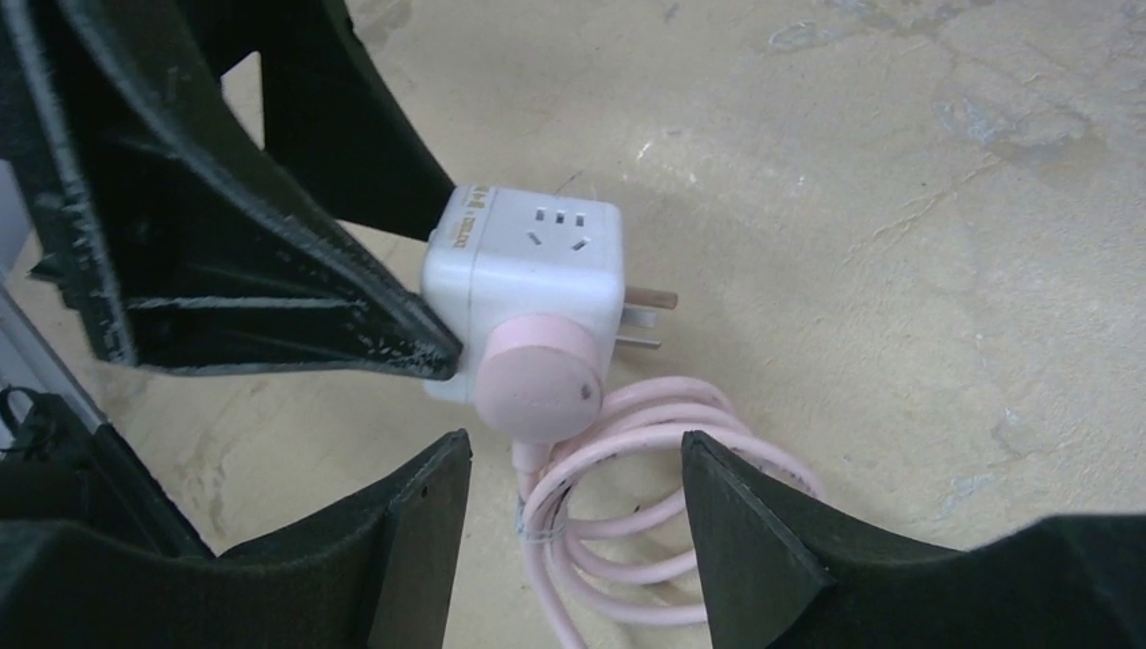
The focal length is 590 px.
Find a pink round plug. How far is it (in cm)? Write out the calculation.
Position in the image: (538, 388)
Opposite edges: (538, 314), (538, 444)
Size in the image = 444 − 314 = 130 px
Real size ≈ 3.7 cm
Distance = focal length × real size ÷ size in the image = 590 × 3.7 ÷ 130 = 16.8 cm
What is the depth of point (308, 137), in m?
0.18
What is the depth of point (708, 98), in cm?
25.9
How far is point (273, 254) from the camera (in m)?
0.14
